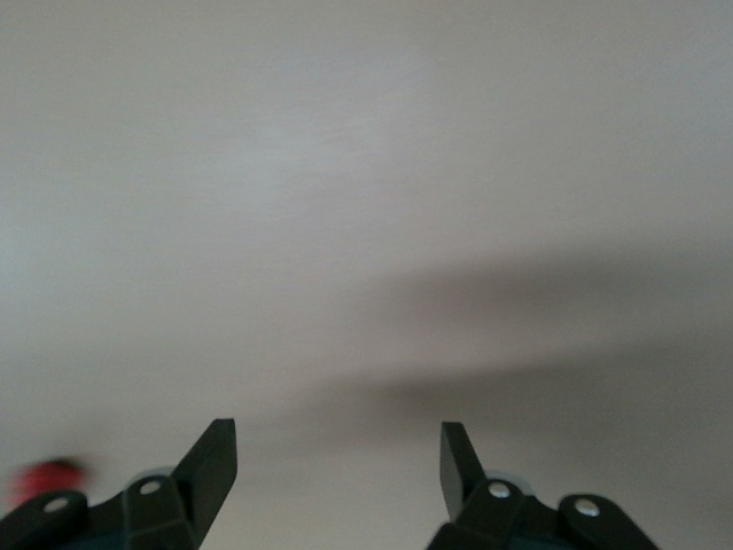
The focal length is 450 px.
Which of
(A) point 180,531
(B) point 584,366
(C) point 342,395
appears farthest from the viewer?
(C) point 342,395

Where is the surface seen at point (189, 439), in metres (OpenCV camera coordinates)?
(-0.108, 0.101, 0.271)

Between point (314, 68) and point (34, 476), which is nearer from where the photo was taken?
point (314, 68)

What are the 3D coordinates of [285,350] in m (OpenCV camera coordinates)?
(-0.047, 0.043, 0.254)

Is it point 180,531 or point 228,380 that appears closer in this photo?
point 180,531

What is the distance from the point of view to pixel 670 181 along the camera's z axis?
0.21 meters

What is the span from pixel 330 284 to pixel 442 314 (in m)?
0.06

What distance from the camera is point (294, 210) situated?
244 millimetres

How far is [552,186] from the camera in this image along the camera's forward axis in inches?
8.77

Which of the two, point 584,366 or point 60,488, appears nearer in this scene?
point 584,366

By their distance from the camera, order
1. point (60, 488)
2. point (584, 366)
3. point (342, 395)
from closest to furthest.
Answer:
point (584, 366) → point (342, 395) → point (60, 488)

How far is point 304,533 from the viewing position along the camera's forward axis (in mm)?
266

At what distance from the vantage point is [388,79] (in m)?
0.23

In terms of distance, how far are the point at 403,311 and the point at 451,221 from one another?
0.178 feet

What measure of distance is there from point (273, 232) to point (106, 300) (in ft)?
0.38

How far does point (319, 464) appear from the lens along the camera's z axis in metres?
0.26

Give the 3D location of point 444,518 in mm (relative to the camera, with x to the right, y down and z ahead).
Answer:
(45, 140, 252)

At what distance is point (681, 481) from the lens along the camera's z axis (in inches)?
9.05

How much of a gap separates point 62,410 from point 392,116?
27.3cm

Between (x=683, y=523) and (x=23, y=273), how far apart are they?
0.41m

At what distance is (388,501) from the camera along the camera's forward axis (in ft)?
0.84

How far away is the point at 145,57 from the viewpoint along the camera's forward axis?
0.805 ft

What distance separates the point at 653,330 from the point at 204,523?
0.722ft
